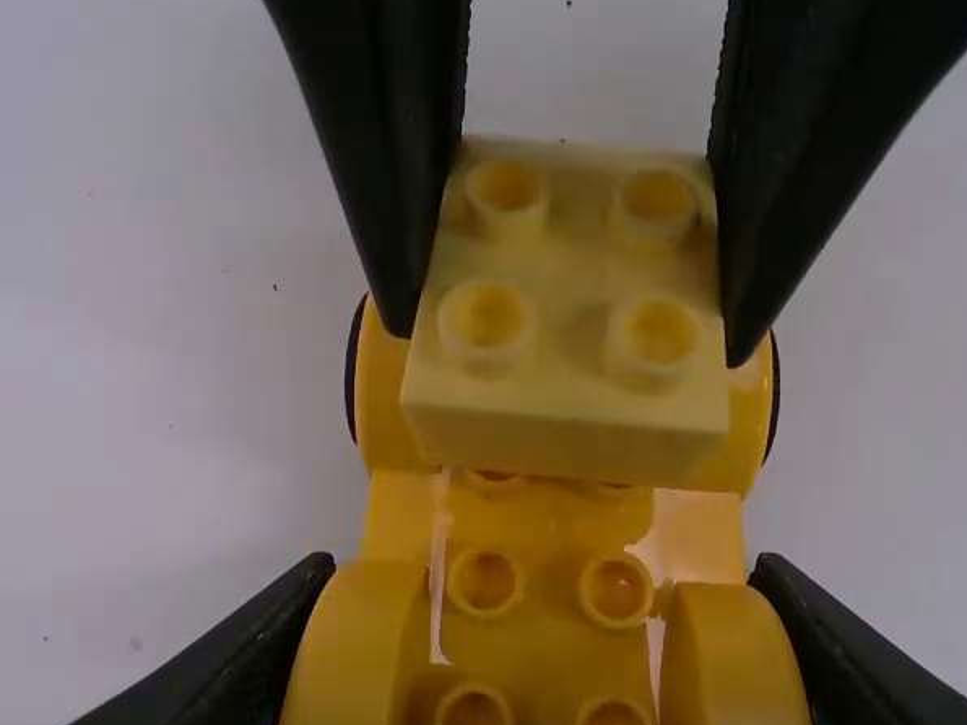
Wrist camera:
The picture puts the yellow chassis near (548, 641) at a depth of 8 centimeters.
